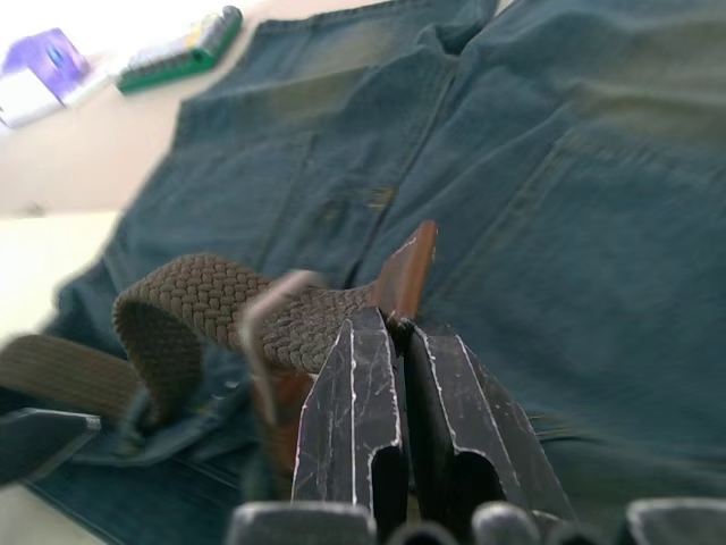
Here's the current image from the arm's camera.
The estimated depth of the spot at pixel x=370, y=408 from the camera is 6.4 cm.
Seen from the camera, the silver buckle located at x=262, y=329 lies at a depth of 13.5 cm.
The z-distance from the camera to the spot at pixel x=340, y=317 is 13.3 cm.
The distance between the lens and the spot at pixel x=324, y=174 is 29.3 cm.
